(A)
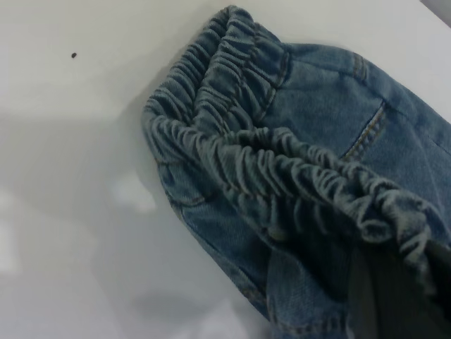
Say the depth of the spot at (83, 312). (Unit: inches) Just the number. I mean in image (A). 8.5
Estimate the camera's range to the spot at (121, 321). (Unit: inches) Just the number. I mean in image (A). 8.7
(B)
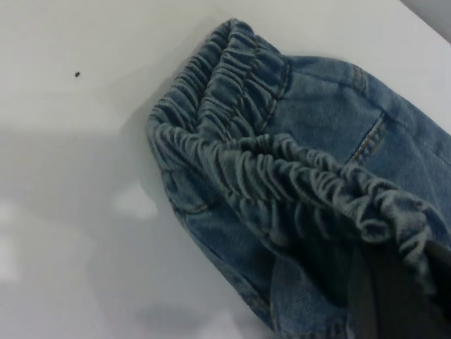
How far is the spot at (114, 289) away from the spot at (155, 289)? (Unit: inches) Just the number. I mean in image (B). 0.8
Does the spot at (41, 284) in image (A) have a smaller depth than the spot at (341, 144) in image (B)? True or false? True
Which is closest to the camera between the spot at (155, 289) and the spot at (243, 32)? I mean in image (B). spot at (155, 289)
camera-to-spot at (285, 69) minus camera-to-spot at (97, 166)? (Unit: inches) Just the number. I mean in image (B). 2.2
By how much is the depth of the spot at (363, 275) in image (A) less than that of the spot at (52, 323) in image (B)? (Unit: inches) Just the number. 3.9
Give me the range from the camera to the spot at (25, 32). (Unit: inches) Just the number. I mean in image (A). 9.0
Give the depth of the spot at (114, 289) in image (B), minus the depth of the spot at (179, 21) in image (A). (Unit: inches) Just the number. -1.7
